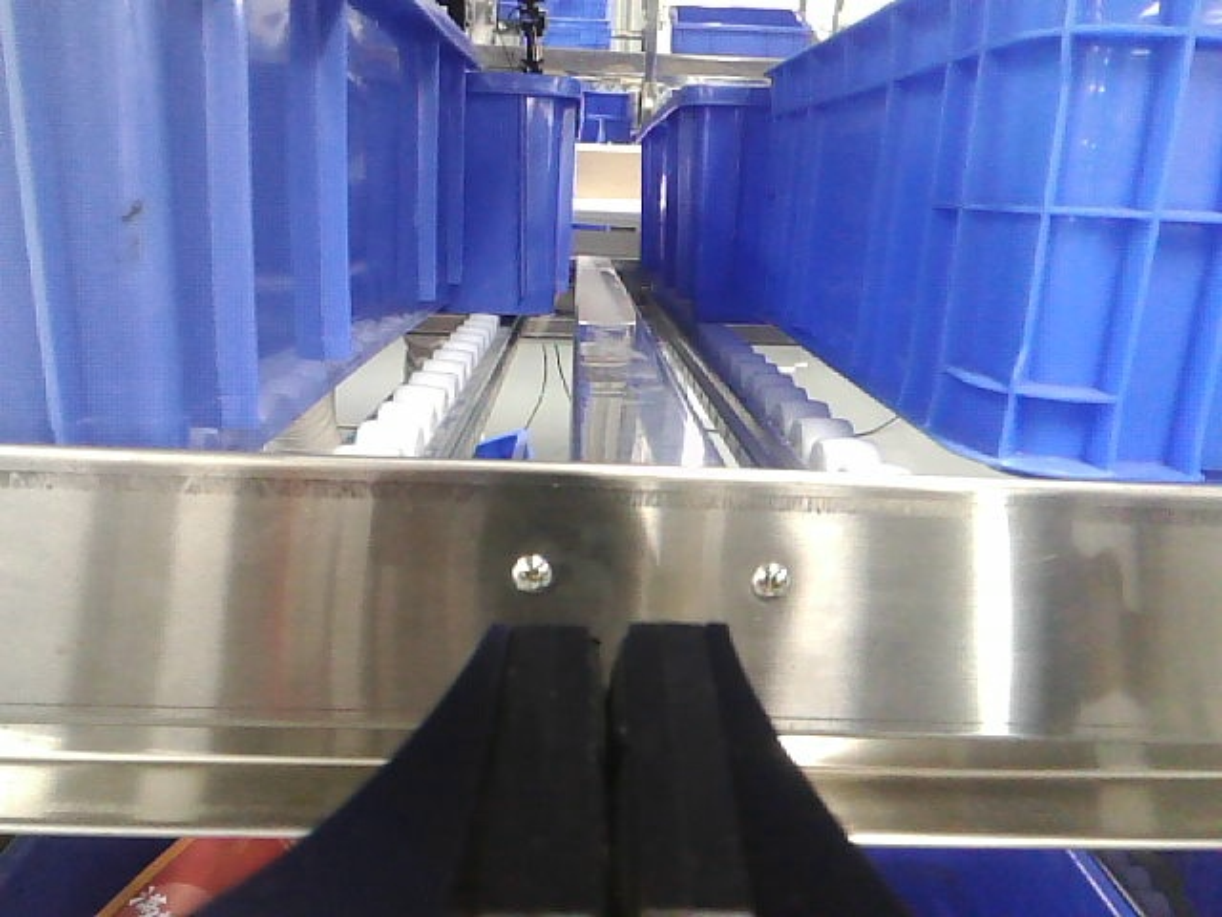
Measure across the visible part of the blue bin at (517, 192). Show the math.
Actual size ≈ 18.0 cm
Endpoints: (508, 313), (526, 75)
Size in pixels = √((526 - 508)² + (313 - 75)²) = 239 px
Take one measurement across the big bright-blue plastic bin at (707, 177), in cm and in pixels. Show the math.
Actual size ≈ 16.8 cm
Endpoints: (707, 86), (707, 321)
Size in pixels = 321 - 86 = 235 px
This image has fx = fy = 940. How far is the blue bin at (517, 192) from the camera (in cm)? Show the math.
Distance from the camera = focal length × actual size / size in pixels = 940 × 18.0 / 239 = 70.8 cm
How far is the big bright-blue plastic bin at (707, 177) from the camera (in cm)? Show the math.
Distance from the camera = focal length × actual size / size in pixels = 940 × 16.8 / 235 = 67.2 cm
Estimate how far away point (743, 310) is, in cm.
68.3
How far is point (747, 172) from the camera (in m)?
0.664
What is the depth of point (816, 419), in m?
0.419
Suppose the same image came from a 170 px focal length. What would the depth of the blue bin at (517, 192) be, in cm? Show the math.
Distance from the camera = focal length × actual size / size in pixels = 170 × 18.0 / 239 = 12.8 cm
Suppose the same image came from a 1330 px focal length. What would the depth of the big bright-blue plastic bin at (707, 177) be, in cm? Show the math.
Distance from the camera = focal length × actual size / size in pixels = 1330 × 16.8 / 235 = 95.1 cm
